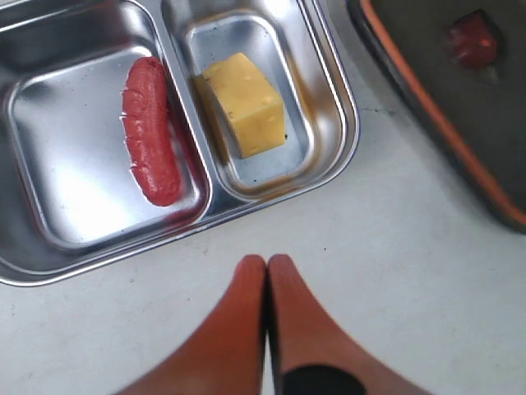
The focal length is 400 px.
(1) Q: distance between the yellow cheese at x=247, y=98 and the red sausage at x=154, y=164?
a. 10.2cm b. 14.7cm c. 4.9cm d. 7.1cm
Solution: d
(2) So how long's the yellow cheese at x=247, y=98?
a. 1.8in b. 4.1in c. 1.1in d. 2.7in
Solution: d
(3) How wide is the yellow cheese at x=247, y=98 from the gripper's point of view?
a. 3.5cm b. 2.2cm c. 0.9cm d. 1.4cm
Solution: a
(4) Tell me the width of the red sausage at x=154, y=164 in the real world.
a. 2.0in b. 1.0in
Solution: b
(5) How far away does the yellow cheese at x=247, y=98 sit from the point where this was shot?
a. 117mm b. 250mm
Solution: b
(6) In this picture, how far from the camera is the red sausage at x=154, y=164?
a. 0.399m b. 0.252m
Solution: b
